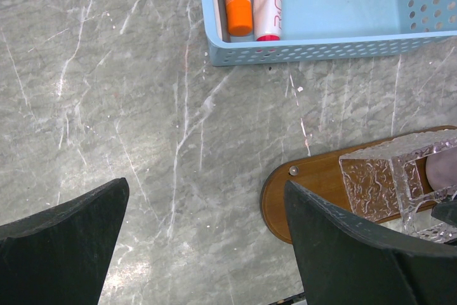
Relative to the camera, the white toothpaste near 271,27 sits at a depth of 31.1cm.
The distance separating the blue basket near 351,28 from the fingertips is 33.8cm.
Relative to the gripper, the white toothpaste near 271,27 is on the right.
Moving straight along its axis, the tool tip reaches the level of the orange toothpaste near 235,27 after 23.4cm.
I need to move sideways to line up with the orange toothpaste near 235,27, and the move is 2.7cm right.
